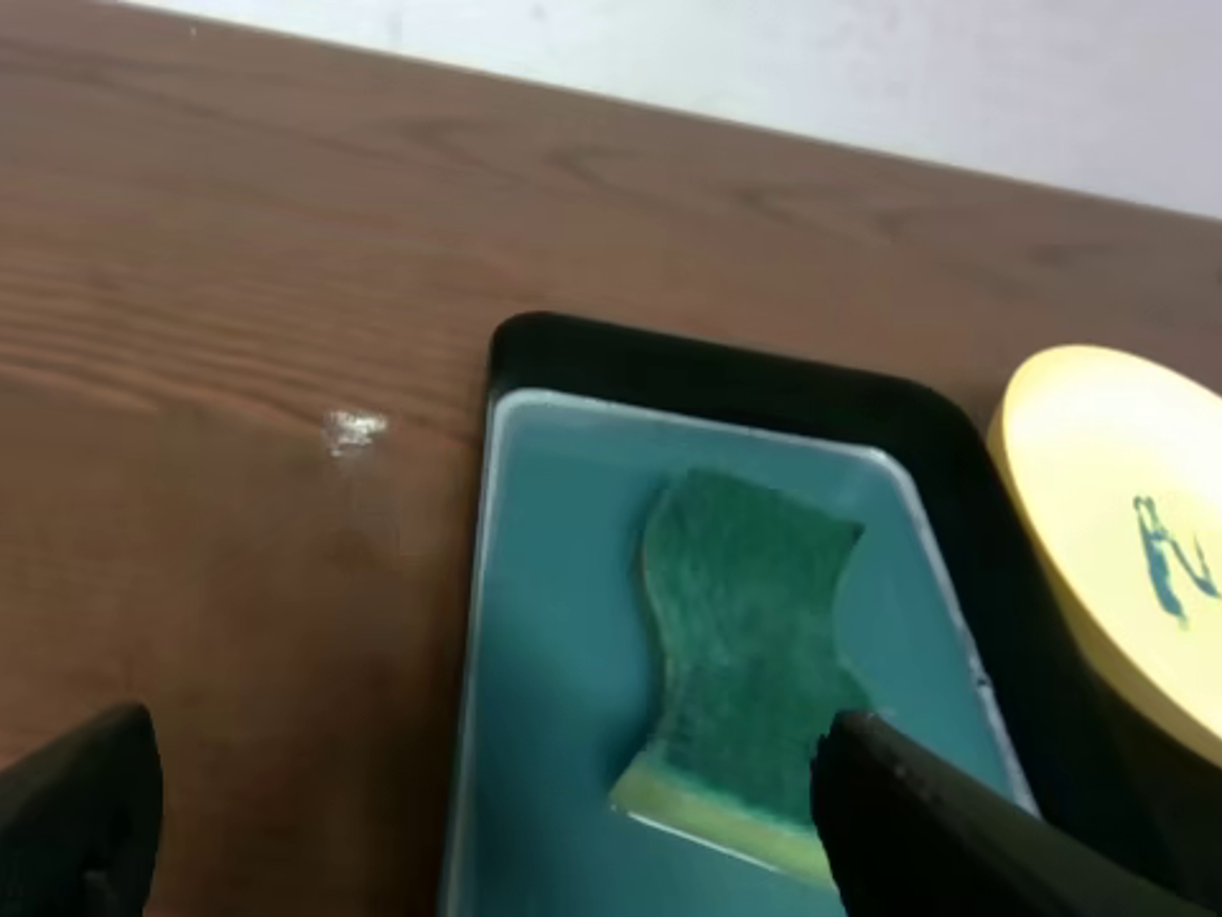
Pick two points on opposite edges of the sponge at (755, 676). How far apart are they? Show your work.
Physical span ≈ 6.1 cm
Endpoints: (661, 665), (866, 691)
Span in the image = √((866 − 661)² + (691 − 665)²) = 207 px
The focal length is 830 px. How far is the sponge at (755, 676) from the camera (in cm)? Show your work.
Depth = focal length × physical span ÷ span in the image = 830 × 6.1 ÷ 207 = 24.5 cm
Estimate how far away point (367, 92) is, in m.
0.487
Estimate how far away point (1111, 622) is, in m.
0.279
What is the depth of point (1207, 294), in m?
0.503
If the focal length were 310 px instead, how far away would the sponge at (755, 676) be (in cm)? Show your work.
Depth = focal length × physical span ÷ span in the image = 310 × 6.1 ÷ 207 = 9.1 cm
